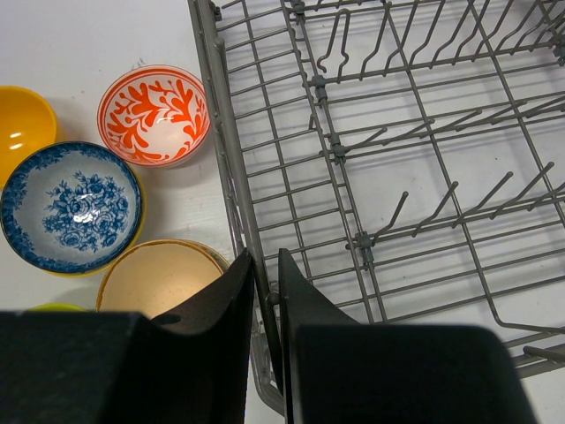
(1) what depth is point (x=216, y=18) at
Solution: 0.416 m
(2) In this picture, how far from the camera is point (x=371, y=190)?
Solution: 0.389 m
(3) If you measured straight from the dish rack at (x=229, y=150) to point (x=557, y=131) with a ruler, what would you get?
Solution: 0.452 m
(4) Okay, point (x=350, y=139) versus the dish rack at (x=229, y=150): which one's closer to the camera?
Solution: the dish rack at (x=229, y=150)
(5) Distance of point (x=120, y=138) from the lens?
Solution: 0.363 m
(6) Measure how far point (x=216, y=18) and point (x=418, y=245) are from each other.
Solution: 0.356 m
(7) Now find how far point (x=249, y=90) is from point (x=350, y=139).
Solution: 0.127 m
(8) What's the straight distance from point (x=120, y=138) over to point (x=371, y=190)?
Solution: 0.277 m
